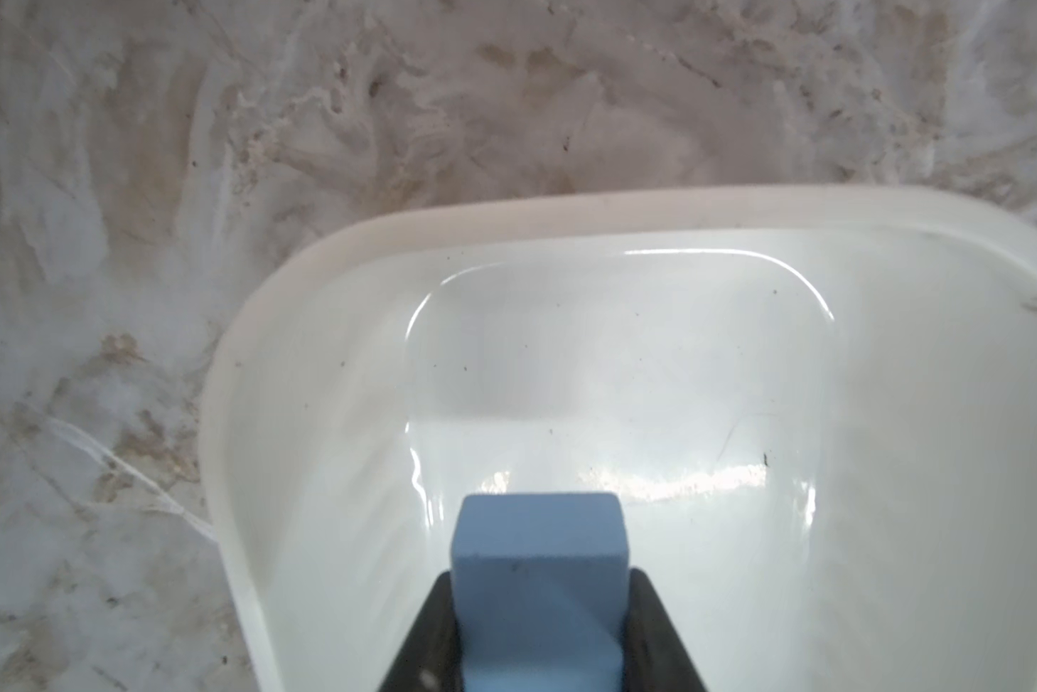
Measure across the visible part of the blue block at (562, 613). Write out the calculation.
Actual size ≈ 2.7 cm
Opposite edges: (455, 613), (625, 613)
Size in pixels = 625 - 455 = 170 px
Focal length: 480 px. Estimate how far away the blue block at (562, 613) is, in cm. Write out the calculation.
Depth = focal length · actual size / size in pixels = 480 · 2.7 / 170 = 7.6 cm
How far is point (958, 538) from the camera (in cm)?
11.1
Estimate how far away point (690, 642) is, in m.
0.173
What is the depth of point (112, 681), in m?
0.202
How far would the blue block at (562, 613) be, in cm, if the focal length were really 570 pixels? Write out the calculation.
Depth = focal length · actual size / size in pixels = 570 · 2.7 / 170 = 9.1 cm
